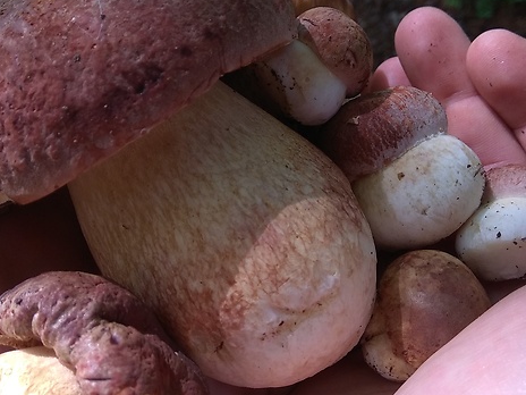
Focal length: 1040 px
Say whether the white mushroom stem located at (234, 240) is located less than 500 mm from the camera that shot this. yep
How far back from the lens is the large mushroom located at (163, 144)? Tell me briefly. About 233 mm from the camera.
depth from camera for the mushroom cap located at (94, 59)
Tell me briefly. Roughly 203 mm from the viewpoint.
